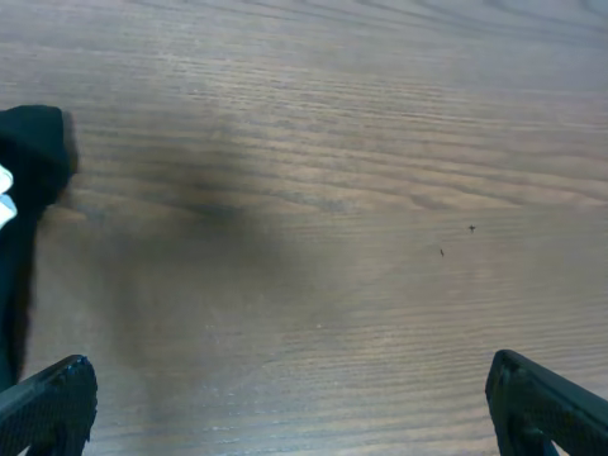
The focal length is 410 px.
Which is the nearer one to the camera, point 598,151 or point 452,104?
point 452,104

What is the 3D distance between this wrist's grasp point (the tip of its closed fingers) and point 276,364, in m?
0.173

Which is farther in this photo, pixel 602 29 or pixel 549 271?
pixel 602 29

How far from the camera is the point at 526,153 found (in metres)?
0.385

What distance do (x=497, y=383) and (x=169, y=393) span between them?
19.8cm

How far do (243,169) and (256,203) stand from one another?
2.9 cm

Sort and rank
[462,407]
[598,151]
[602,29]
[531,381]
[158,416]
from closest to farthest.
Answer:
[531,381] < [158,416] < [462,407] < [598,151] < [602,29]

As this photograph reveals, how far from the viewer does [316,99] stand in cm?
34.5

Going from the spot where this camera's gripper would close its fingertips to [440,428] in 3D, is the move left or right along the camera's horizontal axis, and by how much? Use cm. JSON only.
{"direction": "right", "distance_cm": 9.5}

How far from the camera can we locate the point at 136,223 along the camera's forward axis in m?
0.268

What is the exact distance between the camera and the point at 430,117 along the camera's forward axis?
0.371 metres

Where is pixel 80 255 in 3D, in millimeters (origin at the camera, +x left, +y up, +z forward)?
(141, -17, 251)

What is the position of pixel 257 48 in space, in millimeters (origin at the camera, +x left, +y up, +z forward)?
(40, 153, 349)

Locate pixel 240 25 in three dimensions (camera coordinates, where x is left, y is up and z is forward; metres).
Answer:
(0.056, 0.175, 0.353)

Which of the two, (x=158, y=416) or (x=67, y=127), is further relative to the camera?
(x=67, y=127)

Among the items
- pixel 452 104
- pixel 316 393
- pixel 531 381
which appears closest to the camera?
pixel 531 381

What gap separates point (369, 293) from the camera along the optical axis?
29.4 cm

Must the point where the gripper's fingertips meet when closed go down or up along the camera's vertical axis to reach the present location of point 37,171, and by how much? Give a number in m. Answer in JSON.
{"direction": "up", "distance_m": 0.067}

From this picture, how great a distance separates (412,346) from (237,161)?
0.596 feet

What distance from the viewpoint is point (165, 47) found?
32.5 centimetres

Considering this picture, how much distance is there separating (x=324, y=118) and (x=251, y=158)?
0.248ft

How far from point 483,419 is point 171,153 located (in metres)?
0.284

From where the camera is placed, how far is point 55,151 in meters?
0.244

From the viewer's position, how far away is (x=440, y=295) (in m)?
0.308

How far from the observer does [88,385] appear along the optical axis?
0.295 feet

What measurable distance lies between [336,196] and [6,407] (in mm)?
266

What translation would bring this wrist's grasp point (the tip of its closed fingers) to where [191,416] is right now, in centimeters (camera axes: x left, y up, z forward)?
(6.0, -7.6, 14.1)
